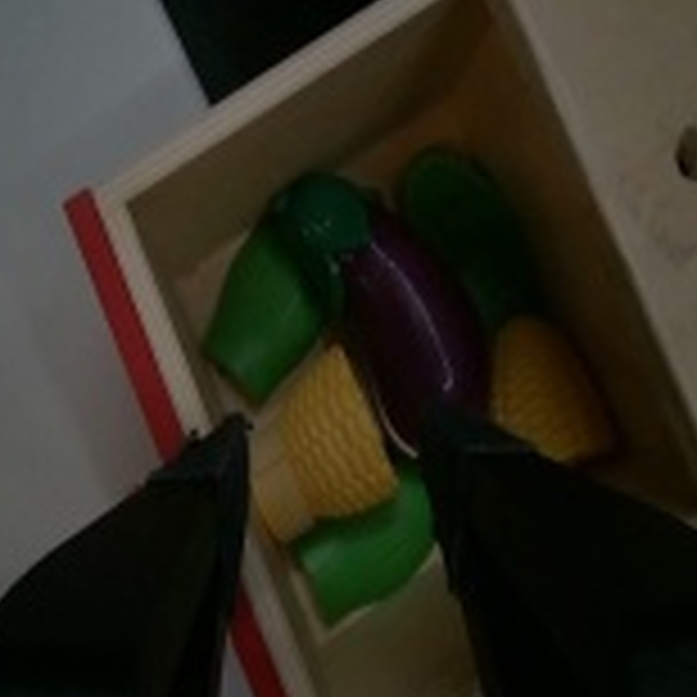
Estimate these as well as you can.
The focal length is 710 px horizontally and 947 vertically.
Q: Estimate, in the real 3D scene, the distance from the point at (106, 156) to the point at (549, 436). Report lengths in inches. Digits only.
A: 6.2
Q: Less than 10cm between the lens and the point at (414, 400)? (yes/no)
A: no
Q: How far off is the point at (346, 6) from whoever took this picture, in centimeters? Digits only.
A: 25.9
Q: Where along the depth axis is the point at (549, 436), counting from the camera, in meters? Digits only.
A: 0.216
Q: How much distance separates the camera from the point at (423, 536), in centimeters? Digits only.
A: 23.2
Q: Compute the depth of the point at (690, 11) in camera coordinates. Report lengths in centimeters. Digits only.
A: 15.8
